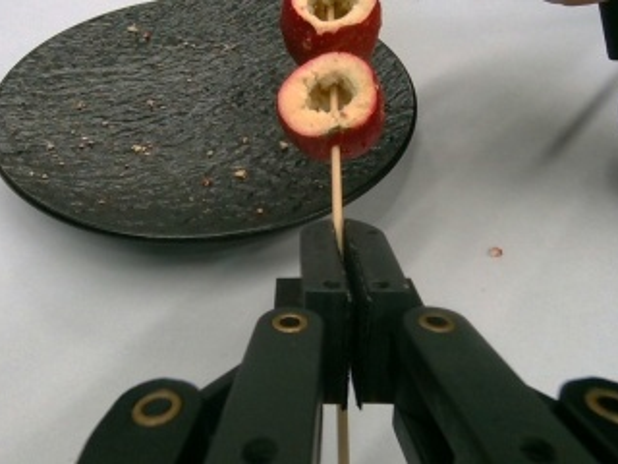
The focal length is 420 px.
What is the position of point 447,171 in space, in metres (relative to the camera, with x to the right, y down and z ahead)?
(0.069, -0.031, 0.214)

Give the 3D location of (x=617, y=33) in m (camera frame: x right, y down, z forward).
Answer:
(0.124, -0.080, 0.172)

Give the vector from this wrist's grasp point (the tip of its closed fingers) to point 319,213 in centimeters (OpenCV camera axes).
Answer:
(-0.2, -1.5, 4.8)

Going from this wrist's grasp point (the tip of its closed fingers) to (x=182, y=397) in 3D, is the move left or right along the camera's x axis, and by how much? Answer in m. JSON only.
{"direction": "left", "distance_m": 0.024}

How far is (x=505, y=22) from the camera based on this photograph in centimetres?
32.6

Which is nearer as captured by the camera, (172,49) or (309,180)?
(309,180)

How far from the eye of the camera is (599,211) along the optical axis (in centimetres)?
20.0

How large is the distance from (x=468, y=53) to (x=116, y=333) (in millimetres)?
280

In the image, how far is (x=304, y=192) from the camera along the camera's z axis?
0.175 metres

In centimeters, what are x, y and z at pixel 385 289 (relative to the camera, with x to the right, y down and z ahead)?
(1.4, 1.0, 7.7)

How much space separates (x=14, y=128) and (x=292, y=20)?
5.80 inches

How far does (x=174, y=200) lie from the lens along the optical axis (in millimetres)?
170

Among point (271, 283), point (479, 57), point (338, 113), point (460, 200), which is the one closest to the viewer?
point (338, 113)

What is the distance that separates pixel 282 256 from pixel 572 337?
114 mm

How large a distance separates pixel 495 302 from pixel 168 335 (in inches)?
4.92

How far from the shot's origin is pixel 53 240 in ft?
0.568

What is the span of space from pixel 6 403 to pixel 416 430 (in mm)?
133

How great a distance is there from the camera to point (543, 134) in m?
0.237

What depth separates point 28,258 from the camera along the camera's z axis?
16.7cm

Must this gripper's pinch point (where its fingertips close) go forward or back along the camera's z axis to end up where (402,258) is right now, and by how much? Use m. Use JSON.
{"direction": "forward", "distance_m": 0.064}

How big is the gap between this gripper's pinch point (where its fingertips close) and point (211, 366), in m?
0.063

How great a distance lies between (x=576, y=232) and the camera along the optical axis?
7.51 inches

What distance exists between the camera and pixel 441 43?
0.300 m

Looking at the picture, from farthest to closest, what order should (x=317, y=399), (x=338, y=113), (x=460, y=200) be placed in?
1. (x=460, y=200)
2. (x=338, y=113)
3. (x=317, y=399)

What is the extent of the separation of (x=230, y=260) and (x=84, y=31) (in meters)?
0.178

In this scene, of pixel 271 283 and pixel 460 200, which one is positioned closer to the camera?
pixel 271 283
